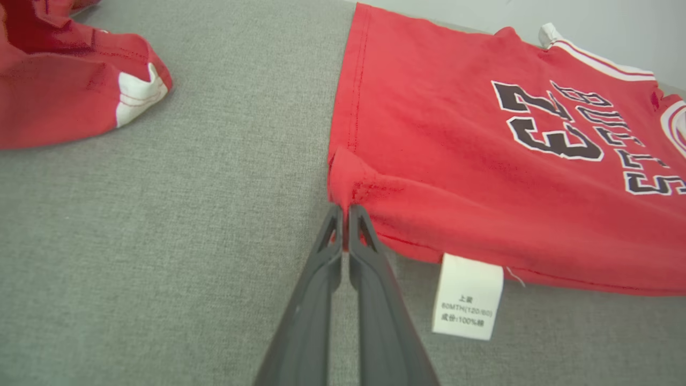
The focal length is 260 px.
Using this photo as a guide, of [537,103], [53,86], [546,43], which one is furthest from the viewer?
[546,43]

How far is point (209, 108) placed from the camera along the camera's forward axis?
174 millimetres

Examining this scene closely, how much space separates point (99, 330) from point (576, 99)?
0.402 m

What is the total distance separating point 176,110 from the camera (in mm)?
169

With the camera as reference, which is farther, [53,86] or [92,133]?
[92,133]

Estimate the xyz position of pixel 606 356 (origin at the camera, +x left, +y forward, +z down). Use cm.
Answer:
(-15.4, 14.1, 9.9)

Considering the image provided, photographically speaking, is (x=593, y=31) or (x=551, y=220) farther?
(x=593, y=31)

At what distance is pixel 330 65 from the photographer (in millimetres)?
215

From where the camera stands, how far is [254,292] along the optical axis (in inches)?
5.04

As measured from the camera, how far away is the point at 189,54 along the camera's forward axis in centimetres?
20.1

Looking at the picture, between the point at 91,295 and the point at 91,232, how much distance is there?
3.1 centimetres

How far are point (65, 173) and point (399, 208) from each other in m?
0.183

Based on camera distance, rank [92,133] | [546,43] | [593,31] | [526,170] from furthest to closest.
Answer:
[593,31] > [546,43] > [526,170] > [92,133]

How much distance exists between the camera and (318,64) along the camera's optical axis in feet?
0.700

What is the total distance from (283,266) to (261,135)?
83mm

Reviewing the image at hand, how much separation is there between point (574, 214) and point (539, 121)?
0.286 feet

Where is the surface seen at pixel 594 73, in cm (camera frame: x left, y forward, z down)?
(-29.8, 29.3, -13.2)

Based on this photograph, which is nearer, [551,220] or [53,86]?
[53,86]

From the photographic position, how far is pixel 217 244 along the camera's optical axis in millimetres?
135

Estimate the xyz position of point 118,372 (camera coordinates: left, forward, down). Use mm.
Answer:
(97, 108, 82)

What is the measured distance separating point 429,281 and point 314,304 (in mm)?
97

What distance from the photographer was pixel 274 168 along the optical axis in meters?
0.158

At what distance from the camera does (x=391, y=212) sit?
11.6 cm
